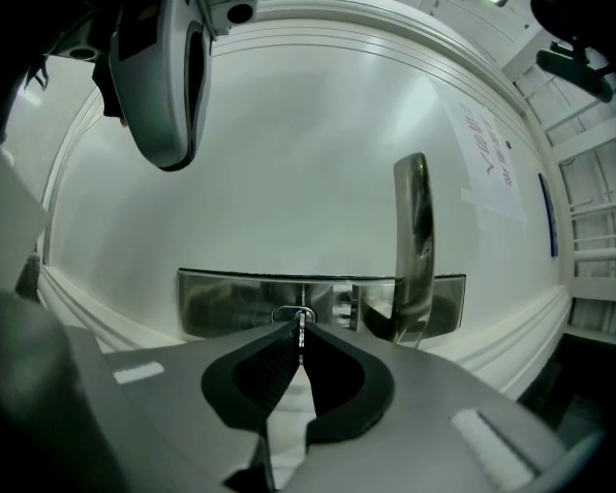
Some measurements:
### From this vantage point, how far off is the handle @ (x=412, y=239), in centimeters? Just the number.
8.5

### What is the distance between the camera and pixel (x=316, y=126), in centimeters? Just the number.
15.9

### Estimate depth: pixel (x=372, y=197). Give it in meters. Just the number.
0.154

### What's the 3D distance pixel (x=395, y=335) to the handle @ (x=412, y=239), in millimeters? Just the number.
76

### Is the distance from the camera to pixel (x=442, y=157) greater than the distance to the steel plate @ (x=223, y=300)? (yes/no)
Yes

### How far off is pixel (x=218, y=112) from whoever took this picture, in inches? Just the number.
6.3

